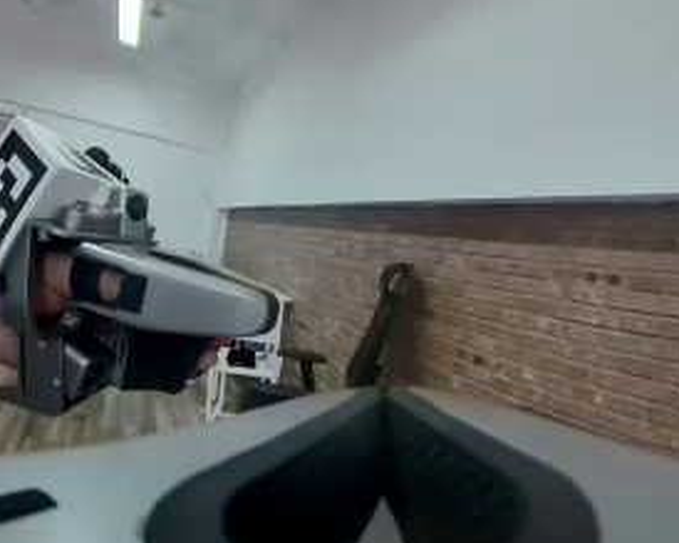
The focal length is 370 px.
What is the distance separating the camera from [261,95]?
3.548 m

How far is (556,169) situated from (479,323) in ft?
2.023

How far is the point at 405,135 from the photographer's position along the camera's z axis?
154.6cm

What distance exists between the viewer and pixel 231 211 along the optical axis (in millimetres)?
4243

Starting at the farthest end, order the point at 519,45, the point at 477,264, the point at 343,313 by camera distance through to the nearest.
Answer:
the point at 343,313 > the point at 477,264 > the point at 519,45

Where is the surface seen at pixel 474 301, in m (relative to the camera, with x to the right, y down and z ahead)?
(0.497, 0.119, 1.338)

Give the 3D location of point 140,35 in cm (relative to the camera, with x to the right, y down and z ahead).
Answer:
(-198.7, -217.7, 297.3)

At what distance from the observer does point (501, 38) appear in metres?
1.102

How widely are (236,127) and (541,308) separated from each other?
4.048m

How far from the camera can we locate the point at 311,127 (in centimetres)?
240.7

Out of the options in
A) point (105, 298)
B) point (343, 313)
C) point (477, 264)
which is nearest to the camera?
point (105, 298)

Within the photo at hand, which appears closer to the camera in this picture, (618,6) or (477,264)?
(618,6)

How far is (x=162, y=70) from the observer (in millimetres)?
3822

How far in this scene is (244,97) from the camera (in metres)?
4.146

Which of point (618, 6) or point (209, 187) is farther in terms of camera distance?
point (209, 187)

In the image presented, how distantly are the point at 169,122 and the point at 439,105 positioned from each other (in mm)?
3763

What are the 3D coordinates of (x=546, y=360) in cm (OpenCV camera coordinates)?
(63.9, 29.8, 107.3)

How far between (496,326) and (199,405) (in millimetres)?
1963

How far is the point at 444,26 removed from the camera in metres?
1.362

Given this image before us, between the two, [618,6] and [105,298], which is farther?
[618,6]

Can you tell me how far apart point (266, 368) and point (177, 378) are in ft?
6.512

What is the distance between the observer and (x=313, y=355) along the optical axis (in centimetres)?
185.7

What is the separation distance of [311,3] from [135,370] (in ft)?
10.314
